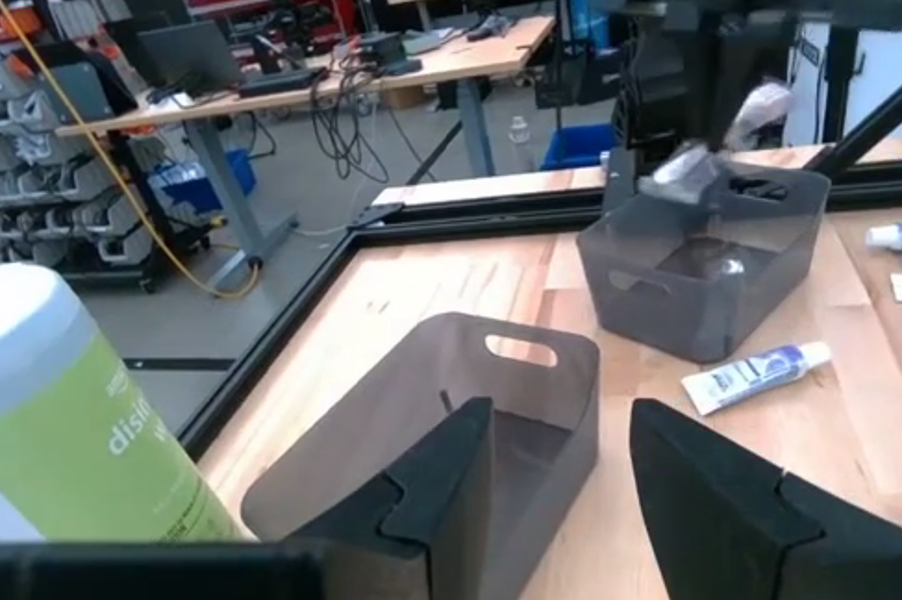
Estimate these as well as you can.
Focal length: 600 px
Question: If this photo were mirrored horizontally, on which side of the small white tube at (x=741, y=378) would the gripper appear, left or right?
Answer: Right.

Question: Pushing the small white tube at (x=741, y=378) from its left side in the image, would it travel toward the middle or the edge of the photo?
Answer: The edge.

